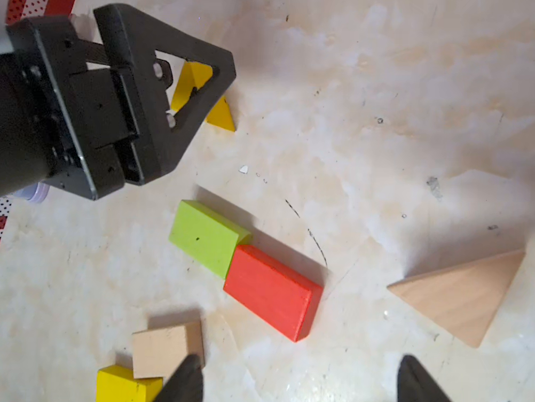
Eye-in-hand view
Question: I'd like to know the width of the red block near 266,286. Give it in m. Number only.
Answer: 0.032

Question: I need the length of the red block near 266,286. Give it in m. Number only.
Answer: 0.060

Question: Give me the direct distance from the red block near 266,286 to the yellow block near 124,397. Give it in m. Number only.
Answer: 0.151

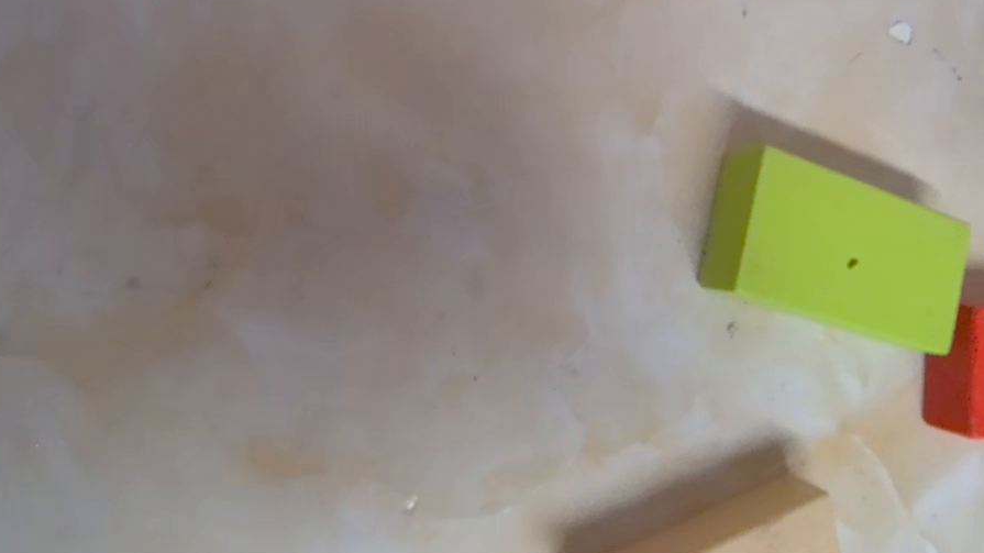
Question: I'd like to know the width of the lime green block near 818,246. Give it in m. Number only.
Answer: 0.030

